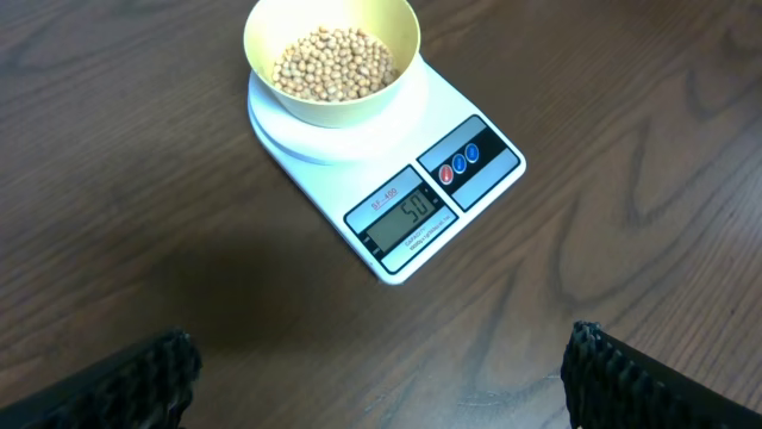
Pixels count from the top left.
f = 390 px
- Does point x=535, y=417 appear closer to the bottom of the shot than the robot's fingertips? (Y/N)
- Y
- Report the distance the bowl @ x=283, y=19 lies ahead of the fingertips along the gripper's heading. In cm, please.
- about 24.5 centimetres
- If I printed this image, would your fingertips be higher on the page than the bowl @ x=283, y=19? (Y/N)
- N
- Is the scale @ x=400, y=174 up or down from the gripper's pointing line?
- down
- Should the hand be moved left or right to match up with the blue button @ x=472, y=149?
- right
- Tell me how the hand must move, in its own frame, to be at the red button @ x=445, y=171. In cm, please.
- right by 4.7 centimetres; down by 2.7 centimetres; forward by 20.9 centimetres
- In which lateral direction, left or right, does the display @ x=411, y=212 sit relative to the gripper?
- right
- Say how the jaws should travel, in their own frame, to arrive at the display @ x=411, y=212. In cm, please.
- right by 2.0 centimetres; down by 5.0 centimetres; forward by 18.3 centimetres
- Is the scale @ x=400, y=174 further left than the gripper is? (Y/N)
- N
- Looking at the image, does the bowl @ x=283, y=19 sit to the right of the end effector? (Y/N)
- N
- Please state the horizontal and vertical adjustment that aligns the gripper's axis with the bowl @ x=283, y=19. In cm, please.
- left by 7.4 centimetres; up by 7.7 centimetres
